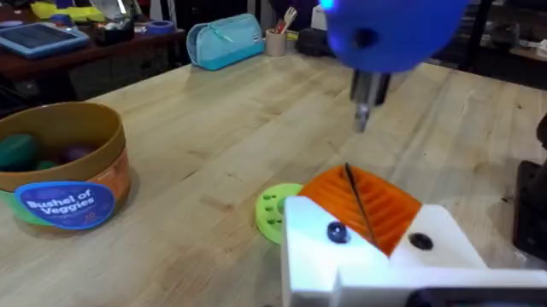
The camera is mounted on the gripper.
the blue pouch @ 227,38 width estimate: 11 centimetres
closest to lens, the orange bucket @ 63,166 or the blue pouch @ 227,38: The orange bucket
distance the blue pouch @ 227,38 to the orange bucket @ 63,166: 57 centimetres
